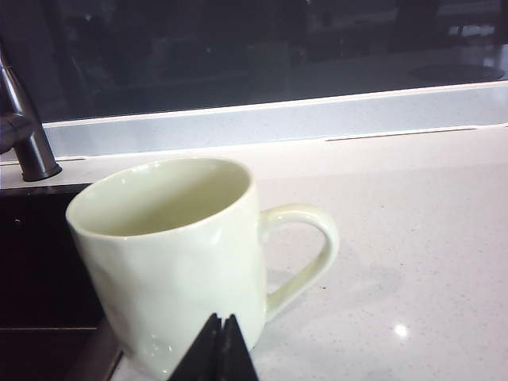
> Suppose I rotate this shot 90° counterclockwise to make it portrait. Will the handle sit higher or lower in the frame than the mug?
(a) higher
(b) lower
(a)
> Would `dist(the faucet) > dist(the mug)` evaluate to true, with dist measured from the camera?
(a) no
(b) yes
(b)
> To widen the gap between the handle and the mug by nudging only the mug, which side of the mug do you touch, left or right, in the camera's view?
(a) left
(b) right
(b)
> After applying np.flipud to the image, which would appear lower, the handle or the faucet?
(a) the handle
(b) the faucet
(b)
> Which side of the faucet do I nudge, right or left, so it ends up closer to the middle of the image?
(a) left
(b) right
(a)
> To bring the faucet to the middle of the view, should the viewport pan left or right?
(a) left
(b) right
(a)
